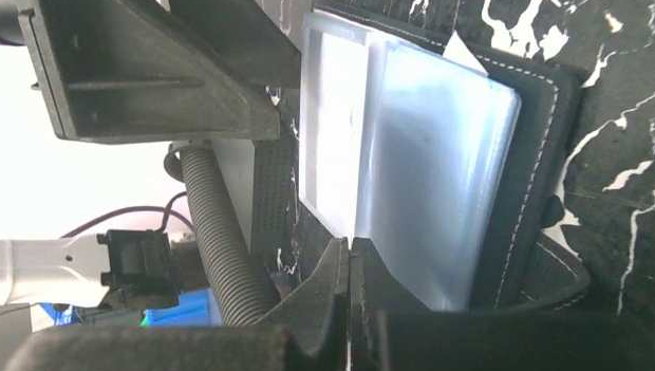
The spot at pixel (483, 260) is how far from the camera? I need it in metres.
0.127 m
The spot at pixel (404, 155) is how far from the camera? I need it in metres.
0.156 m
The spot at pixel (90, 205) is how far from the camera? I need it in metres.
0.829 m
The spot at pixel (468, 123) is how far from the camera? I need it in metres.
0.123 m
The spot at pixel (3, 134) is how far from the camera? I need it in metres.
0.704 m
The spot at pixel (289, 368) is how far from the camera? I need it in metres.
0.038 m
dist the spot at pixel (404, 155) to the spot at pixel (289, 368)? I need it in metres.
0.124 m
Could you estimate how far the spot at pixel (427, 127) is from the camera? I need it in metres.
0.142 m
